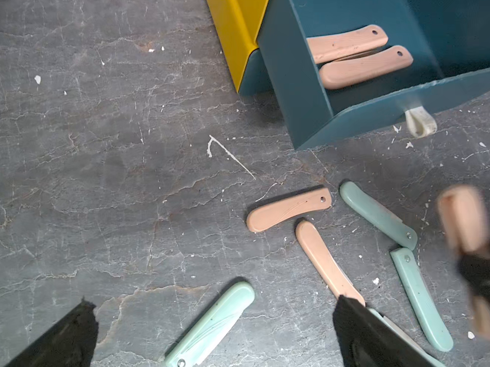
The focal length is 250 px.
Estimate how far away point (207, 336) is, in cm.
22.5
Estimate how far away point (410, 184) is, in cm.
30.1
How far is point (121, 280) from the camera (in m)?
0.235
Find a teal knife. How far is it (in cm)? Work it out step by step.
Pixel: (211, 326)
Edges: (199, 319), (221, 339)
Size in pixels = √((221 − 199)² + (339 − 319)²) = 30 px
True size ≈ 2.7 cm
Depth = focal length × true size ÷ size in pixels = 250 × 2.7 ÷ 30 = 22.5 cm
